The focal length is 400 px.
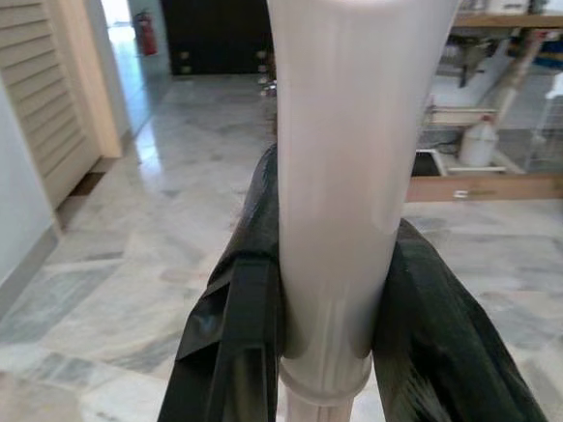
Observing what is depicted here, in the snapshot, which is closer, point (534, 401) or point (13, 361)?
point (534, 401)

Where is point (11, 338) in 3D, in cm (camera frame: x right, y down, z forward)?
(-72.0, 34.0, 107.7)

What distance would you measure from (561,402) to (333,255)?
114.1 cm

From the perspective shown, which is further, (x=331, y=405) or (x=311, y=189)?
(x=331, y=405)

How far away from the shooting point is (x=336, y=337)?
0.253ft

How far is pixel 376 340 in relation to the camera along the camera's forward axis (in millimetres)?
78

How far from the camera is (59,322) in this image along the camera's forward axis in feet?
3.683

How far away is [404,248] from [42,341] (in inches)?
48.84

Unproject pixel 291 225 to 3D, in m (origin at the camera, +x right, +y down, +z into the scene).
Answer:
(0.002, 0.002, 0.066)

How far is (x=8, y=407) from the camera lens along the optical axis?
923 mm

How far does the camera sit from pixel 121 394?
94.1 centimetres

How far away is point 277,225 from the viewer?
76 millimetres

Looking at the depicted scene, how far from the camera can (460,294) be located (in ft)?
0.204

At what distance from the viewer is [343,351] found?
0.264ft

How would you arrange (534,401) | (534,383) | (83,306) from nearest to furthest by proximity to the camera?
(534,401), (534,383), (83,306)

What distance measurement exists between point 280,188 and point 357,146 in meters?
0.015

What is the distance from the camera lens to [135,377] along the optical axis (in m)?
0.977

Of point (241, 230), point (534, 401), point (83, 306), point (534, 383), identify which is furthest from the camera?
point (83, 306)

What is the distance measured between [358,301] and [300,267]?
0.013 meters

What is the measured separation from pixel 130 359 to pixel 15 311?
411 millimetres

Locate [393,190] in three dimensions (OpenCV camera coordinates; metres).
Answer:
(0.018, -0.003, 0.061)

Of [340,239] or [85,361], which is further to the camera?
[85,361]

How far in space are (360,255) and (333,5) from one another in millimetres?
39
